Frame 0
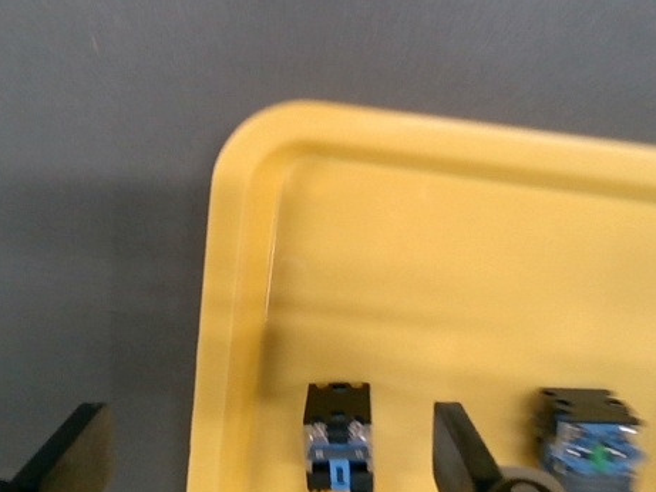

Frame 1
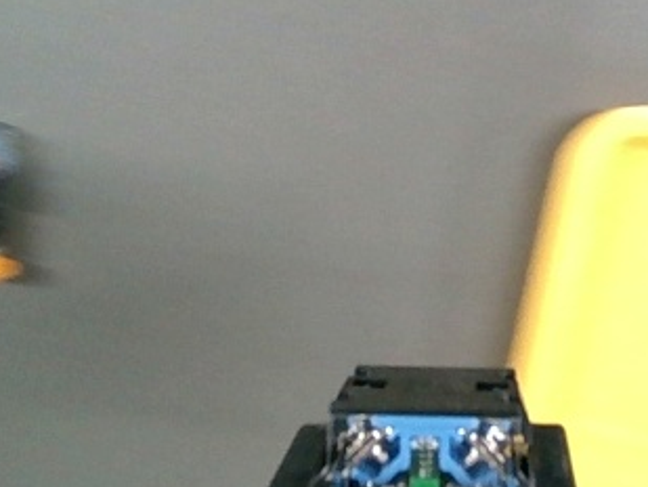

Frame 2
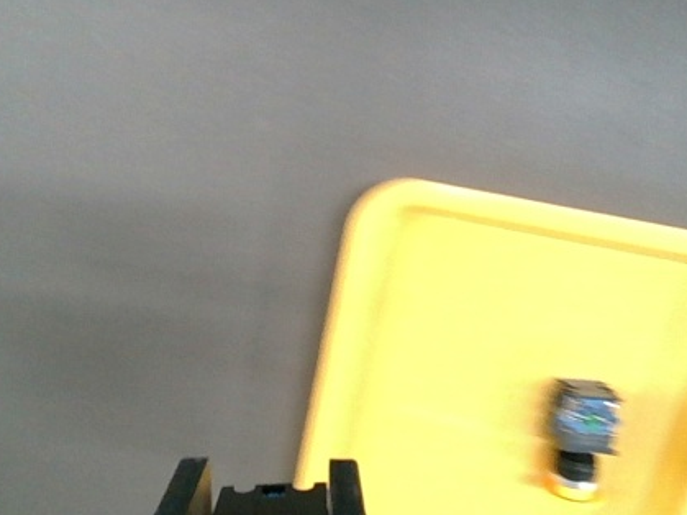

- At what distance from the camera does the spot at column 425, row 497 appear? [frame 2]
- About 45.5 centimetres
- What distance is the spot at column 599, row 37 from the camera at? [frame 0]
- About 22.5 centimetres
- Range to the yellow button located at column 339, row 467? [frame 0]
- About 23.9 centimetres
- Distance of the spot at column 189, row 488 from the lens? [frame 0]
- About 25.7 centimetres
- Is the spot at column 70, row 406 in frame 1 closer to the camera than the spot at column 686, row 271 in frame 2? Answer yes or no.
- No
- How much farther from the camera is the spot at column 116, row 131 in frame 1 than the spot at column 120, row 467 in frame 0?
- 15.3 centimetres
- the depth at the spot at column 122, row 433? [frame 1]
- About 48.7 centimetres
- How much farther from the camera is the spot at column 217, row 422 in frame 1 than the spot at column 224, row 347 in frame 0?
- 24.3 centimetres
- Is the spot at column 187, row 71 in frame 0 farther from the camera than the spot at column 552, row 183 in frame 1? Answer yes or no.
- No
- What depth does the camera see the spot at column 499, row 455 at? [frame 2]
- About 44.6 centimetres
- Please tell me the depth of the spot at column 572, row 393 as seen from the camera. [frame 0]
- About 26.0 centimetres
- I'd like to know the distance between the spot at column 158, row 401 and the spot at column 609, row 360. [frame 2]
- About 30.9 centimetres
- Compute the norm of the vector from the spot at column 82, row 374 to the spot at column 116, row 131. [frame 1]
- About 13.8 centimetres
